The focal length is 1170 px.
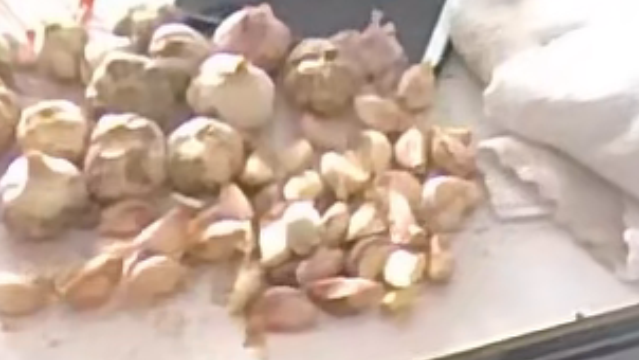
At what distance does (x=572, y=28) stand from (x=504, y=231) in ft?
0.352

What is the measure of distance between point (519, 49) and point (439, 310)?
0.450ft

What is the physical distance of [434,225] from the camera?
52.1 cm

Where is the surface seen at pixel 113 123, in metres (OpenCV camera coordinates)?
(-0.093, -0.025, 0.526)

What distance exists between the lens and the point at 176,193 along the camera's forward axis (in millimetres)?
523

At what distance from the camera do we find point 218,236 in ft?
1.660

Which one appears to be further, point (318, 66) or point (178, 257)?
point (318, 66)

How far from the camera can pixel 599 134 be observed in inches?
20.52

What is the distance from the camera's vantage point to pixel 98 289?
49.9 centimetres

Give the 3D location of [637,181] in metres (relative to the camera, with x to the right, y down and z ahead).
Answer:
(0.137, 0.001, 0.514)

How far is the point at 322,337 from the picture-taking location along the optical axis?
492 mm

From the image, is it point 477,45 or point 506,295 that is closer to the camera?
point 506,295

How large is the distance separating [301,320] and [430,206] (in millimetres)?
79

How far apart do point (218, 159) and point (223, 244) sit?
1.74 inches

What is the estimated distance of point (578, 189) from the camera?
1.739ft

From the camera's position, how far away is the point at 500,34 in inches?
22.72

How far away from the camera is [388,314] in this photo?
0.497 meters

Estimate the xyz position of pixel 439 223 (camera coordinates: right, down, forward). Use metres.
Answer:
(0.053, 0.019, 0.521)

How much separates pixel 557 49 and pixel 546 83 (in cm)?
2.7

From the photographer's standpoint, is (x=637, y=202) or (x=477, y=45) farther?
(x=477, y=45)

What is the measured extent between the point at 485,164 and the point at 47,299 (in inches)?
8.24
